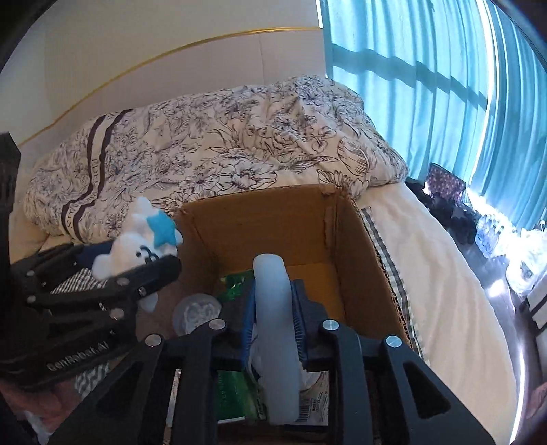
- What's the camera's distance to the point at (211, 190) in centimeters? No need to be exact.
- 44 centimetres
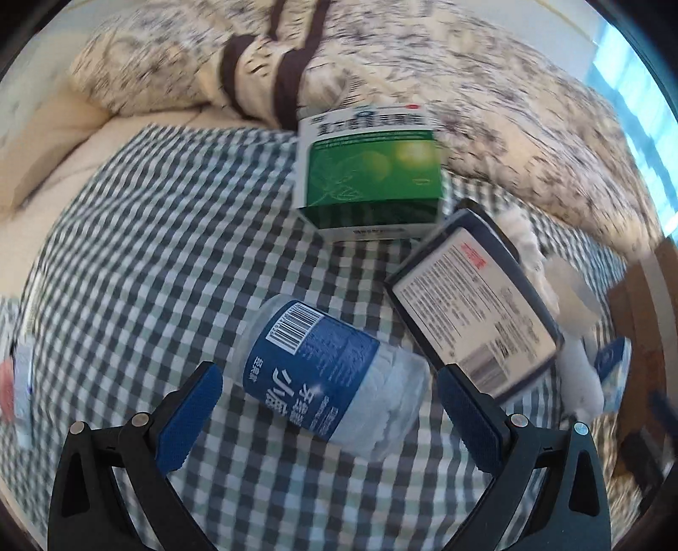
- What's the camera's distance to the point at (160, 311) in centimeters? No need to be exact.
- 17 centimetres
